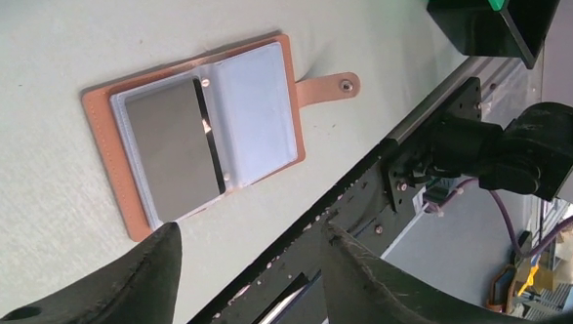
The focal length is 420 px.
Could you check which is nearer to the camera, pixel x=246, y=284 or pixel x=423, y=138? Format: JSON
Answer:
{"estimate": "pixel x=246, y=284"}
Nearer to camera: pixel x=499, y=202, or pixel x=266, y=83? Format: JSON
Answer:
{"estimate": "pixel x=266, y=83"}
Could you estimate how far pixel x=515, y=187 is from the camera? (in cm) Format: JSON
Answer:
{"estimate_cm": 42.2}
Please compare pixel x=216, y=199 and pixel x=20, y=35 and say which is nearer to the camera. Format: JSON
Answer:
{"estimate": "pixel x=20, y=35"}
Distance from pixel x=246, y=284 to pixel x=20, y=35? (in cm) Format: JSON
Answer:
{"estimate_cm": 25.1}
